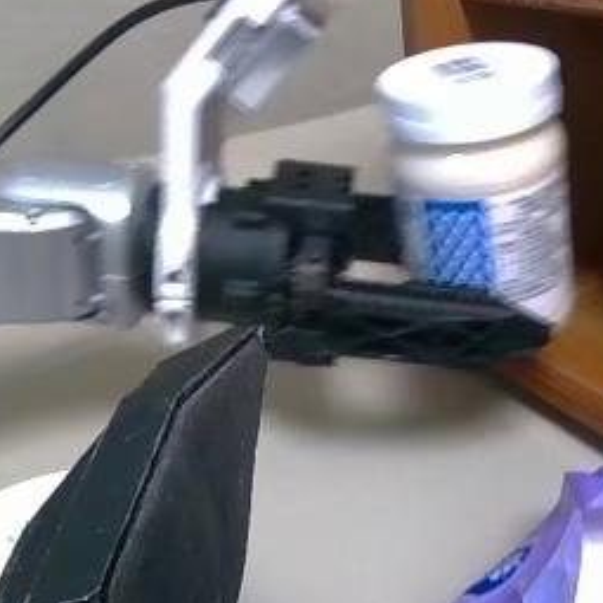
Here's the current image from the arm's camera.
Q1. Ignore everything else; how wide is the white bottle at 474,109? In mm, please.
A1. Maybe 54 mm.

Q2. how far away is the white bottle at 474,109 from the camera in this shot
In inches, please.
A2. Depth: 10.7 in.

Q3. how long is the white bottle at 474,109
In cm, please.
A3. 8.0 cm or so.

